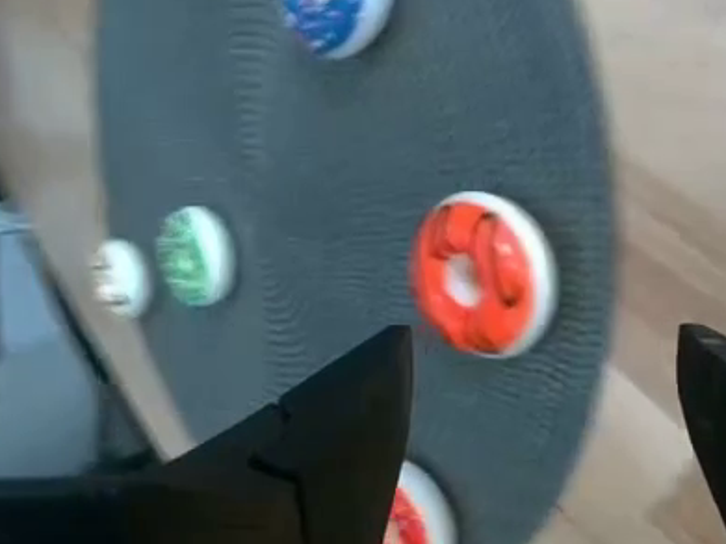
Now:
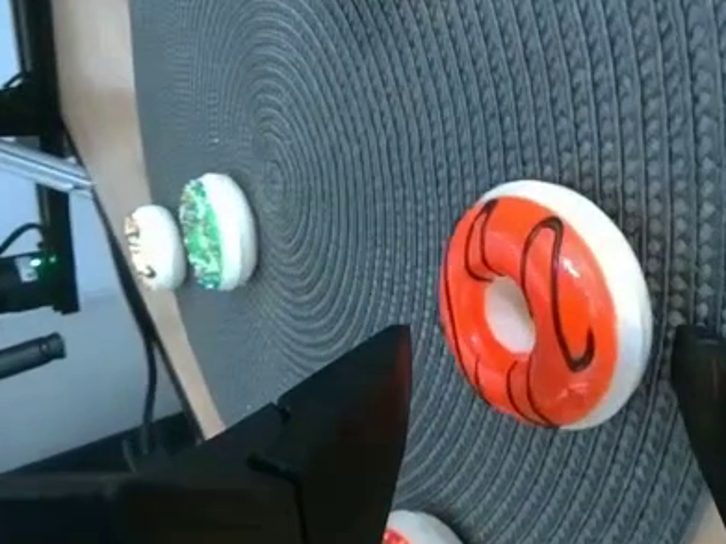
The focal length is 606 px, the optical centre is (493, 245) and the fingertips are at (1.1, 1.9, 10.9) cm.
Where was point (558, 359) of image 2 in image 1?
[496, 308]
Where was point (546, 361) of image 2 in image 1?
[489, 310]
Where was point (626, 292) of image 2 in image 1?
[539, 258]
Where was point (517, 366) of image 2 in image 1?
[469, 316]
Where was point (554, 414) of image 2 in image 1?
[495, 345]
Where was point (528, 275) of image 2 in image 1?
[475, 252]
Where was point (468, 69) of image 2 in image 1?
[423, 120]
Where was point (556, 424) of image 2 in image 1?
[496, 350]
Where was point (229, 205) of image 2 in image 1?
[211, 231]
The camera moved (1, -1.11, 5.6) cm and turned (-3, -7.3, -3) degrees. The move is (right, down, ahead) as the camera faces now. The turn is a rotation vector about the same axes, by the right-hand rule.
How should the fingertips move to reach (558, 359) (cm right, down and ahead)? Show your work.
Same point in image 1: (496, 308)
Lens distortion: small
Corrected for the turn = (496, 308) rotated by (3, 7.3, 3) degrees = (571, 279)
Disparity in y = 279 − 359 = -80 px
Pixels from centre = 279 − 245 = 34 px
Depth = (focal length × move down − pixels from centre × move ahead) ÷ disparity = (606 × (-1.11) − 34 × 5.6) ÷ (-80) = (-672.66 − 190.4) ÷ (-80) = -863.06 ÷ (-80) = 10.8 cm
Right of the camera = (x − centre x) × depth ÷ focal length = (558 − 493) × 10.8 ÷ 606 = 1.2 cm
Down from the camera = (y − centre y) × depth ÷ focal length = (359 − 245) × 10.8 ÷ 606 = 2.0 cm
Offset = (right, down, depth) − fingertips = (1.2, 2.0, 10.8) − (1.1, 1.9, 10.9) = (0.1, 0.1, -0.1) cm
Would the fingertips close on that exact spot? yes
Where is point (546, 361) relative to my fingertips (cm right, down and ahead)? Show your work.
Same point in image 1: (489, 310)
Lens distortion: small
Corrected for the turn = (489, 310) rotated by (3, 7.3, 3) degrees = (564, 280)
Disparity in y = 280 − 361 = -81 px
Pixels from centre = 280 − 245 = 35 px
Depth = (focal length × move down − pixels from centre × move ahead) ÷ disparity = (606 × (-1.11) − 35 × 5.6) ÷ (-81) = (-672.66 − 196) ÷ (-81) = -868.66 ÷ (-81) = 10.7 cm
Right of the camera = (x − centre x) × depth ÷ focal length = (546 − 493) × 10.7 ÷ 606 = 0.9 cm
Down from the camera = (y − centre y) × depth ÷ focal length = (361 − 245) × 10.7 ÷ 606 = 2.0 cm
Offset = (right, down, depth) − fingertips = (0.9, 2.0, 10.7) − (1.1, 1.9, 10.9) = (-0.2, 0.1, -0.2) cm
Would the fingertips close on that exact spot? yes
